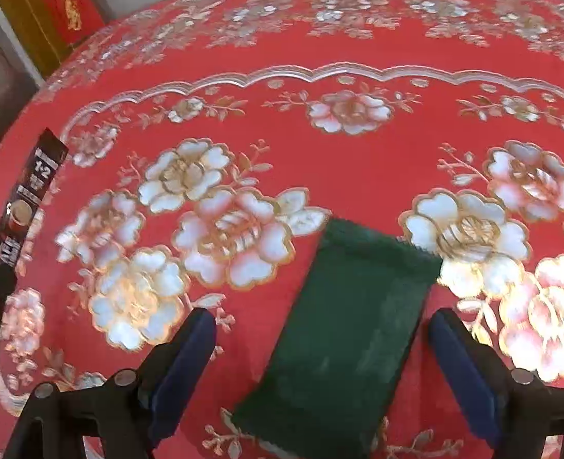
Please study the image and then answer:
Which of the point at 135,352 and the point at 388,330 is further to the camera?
the point at 135,352

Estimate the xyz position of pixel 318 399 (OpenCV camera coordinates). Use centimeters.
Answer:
(1.2, 6.4, 10.8)

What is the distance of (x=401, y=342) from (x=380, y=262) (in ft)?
0.115

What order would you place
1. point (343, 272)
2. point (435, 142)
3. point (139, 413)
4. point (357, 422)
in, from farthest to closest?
point (435, 142)
point (343, 272)
point (357, 422)
point (139, 413)

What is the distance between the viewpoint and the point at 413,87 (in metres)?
0.183

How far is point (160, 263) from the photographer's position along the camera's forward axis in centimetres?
15.6

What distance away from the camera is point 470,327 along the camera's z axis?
0.356 ft

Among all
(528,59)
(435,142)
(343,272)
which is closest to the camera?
(343,272)

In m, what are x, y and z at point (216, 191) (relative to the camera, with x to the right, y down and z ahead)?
(-0.036, -0.021, 0.171)

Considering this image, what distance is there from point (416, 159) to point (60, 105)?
1.311 feet

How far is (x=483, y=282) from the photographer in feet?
0.380

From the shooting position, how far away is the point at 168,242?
0.530 feet

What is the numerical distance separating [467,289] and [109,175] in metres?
0.229

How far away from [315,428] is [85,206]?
197 millimetres

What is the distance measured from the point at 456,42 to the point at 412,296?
226mm

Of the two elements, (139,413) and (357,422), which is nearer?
(139,413)

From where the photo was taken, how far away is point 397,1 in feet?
0.852

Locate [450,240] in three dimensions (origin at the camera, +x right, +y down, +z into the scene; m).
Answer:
(0.075, 0.005, 0.129)

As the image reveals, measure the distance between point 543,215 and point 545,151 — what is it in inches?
1.97

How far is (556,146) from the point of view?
5.42 inches

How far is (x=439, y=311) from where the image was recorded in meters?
0.103

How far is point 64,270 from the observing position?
0.170m

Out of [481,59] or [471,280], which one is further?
[481,59]
